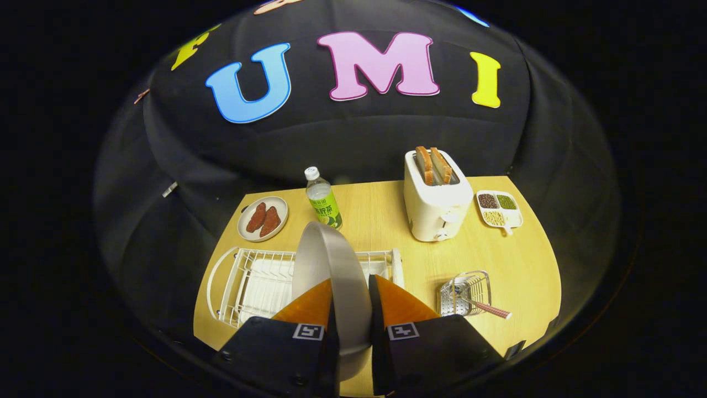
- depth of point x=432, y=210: 326 millimeters
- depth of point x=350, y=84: 408 millimeters
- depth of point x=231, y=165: 589 millimeters
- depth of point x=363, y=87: 415 millimeters
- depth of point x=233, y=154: 551 millimeters
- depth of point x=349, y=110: 475 millimeters
